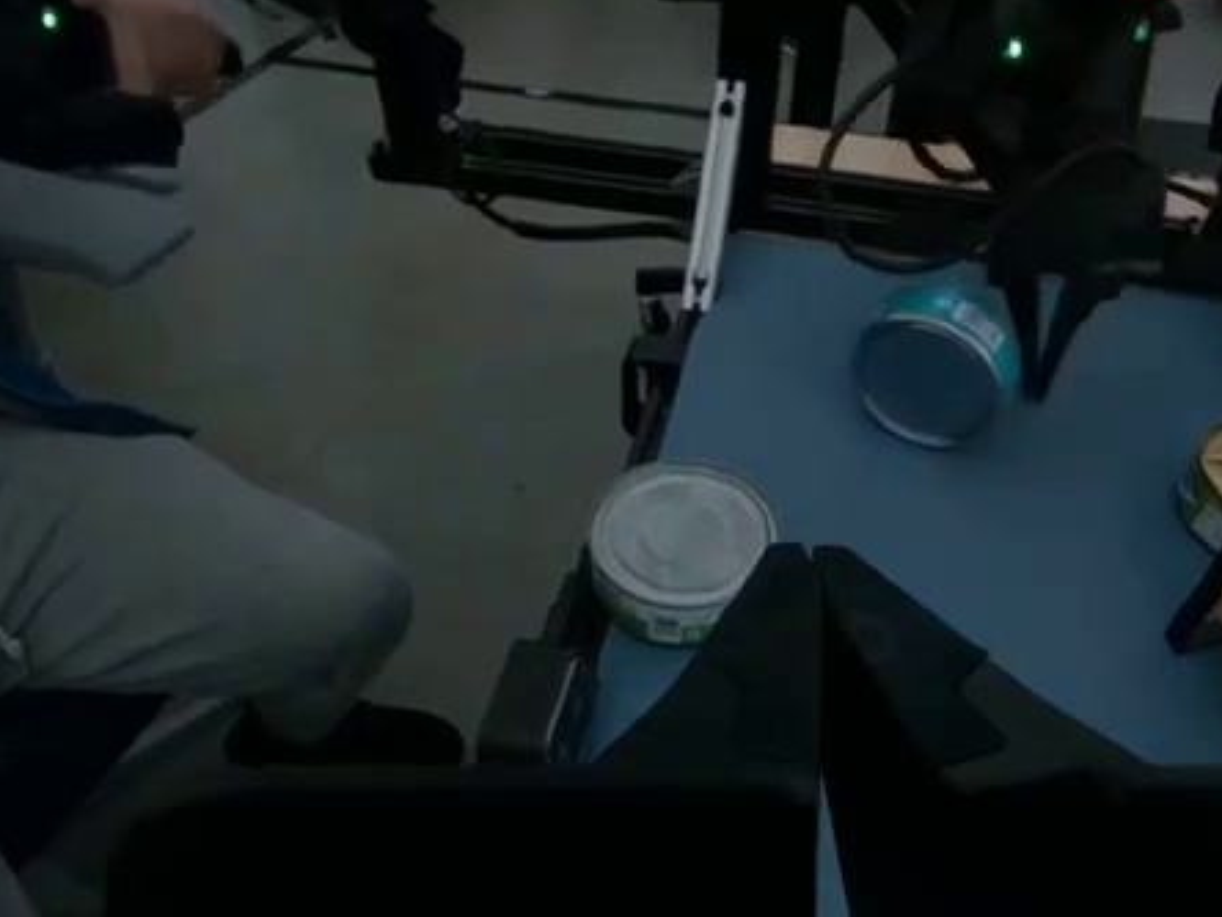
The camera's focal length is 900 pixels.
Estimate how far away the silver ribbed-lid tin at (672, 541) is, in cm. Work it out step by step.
Actual span: about 8.3 cm
Edge pixels: (617, 621), (721, 472)
Apparent span = sqrt((721 - 617)^2 + (621 - 472)^2) = 182 px
Distance = focal length * actual span / apparent span = 900 * 8.3 / 182 = 41.0 cm
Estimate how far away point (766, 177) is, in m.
0.63
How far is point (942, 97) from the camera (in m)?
0.43
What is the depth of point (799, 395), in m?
0.51
